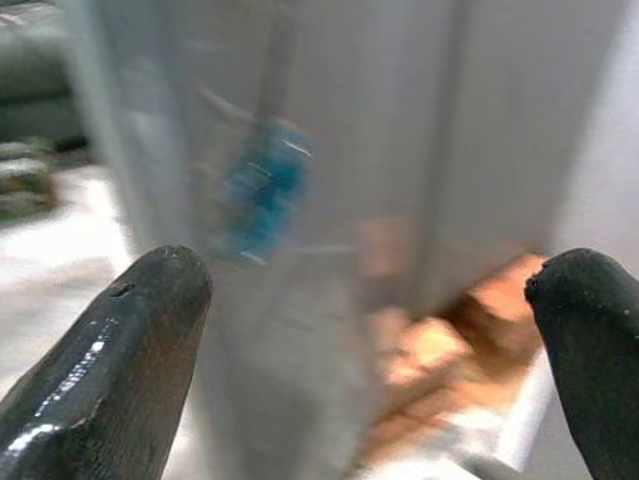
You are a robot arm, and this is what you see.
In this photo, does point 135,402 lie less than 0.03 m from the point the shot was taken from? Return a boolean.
False
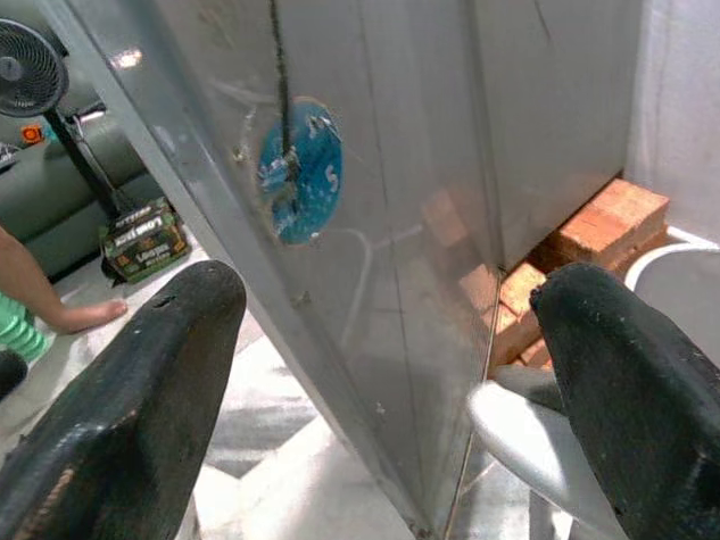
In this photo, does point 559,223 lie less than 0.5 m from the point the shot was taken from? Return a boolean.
False
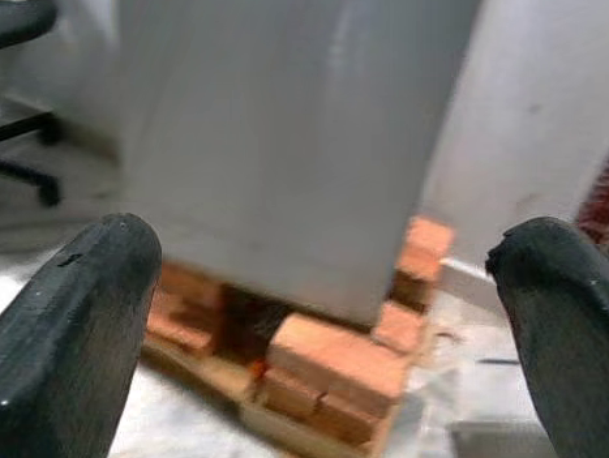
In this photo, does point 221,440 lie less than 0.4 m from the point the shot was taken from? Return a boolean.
False
